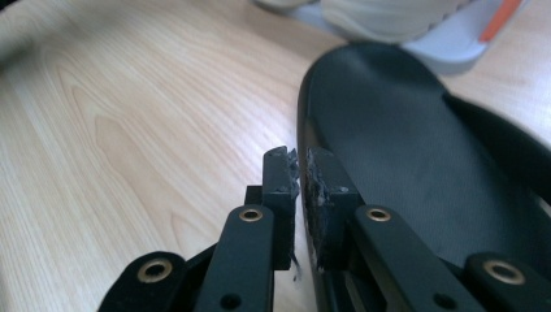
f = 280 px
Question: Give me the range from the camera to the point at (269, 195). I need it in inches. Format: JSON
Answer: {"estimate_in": 2.9}

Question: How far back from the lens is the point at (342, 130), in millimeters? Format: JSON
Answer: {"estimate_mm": 165}

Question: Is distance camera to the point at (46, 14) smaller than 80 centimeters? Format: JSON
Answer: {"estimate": true}

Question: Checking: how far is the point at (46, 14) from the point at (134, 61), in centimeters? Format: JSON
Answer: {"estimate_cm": 20.3}

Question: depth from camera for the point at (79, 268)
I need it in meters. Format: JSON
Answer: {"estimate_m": 0.169}

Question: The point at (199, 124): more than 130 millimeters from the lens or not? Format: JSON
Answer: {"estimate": true}

